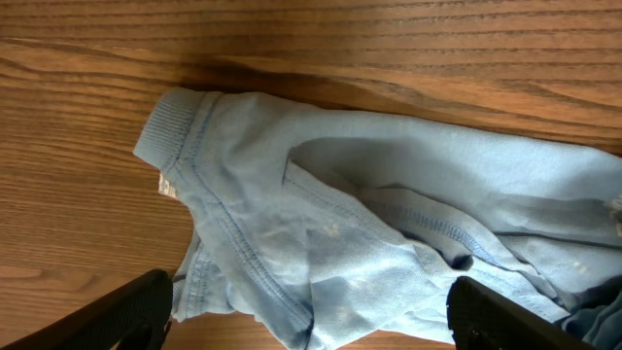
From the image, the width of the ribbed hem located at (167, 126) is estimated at 0.7 in.
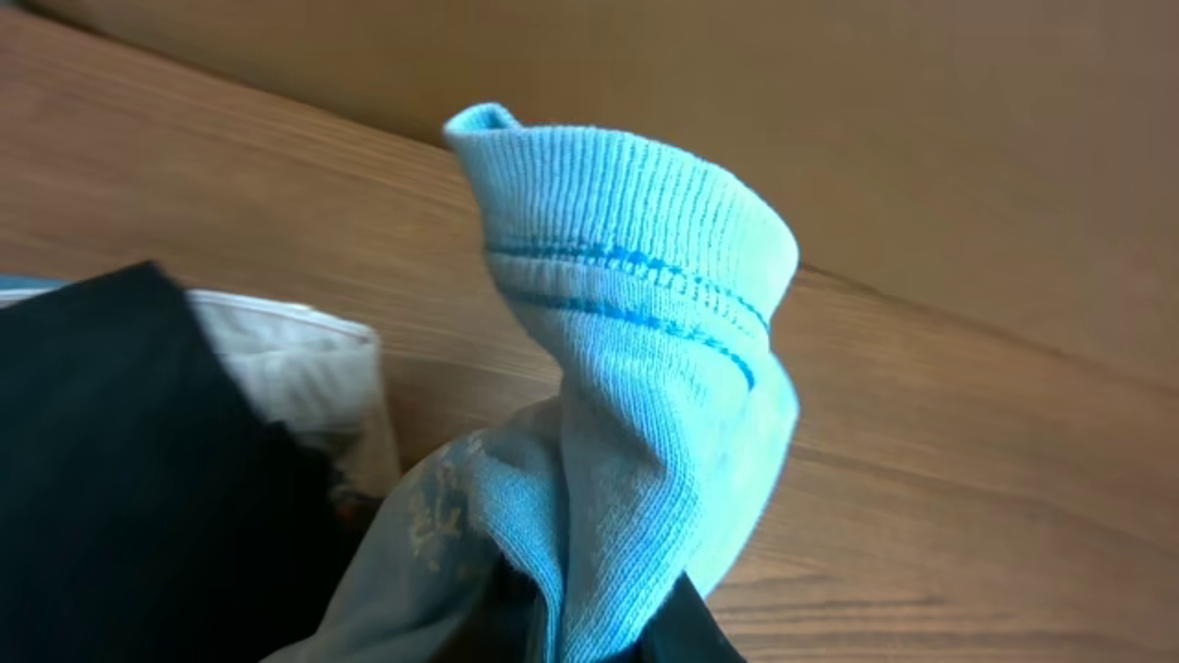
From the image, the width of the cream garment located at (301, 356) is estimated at 2.4 in.
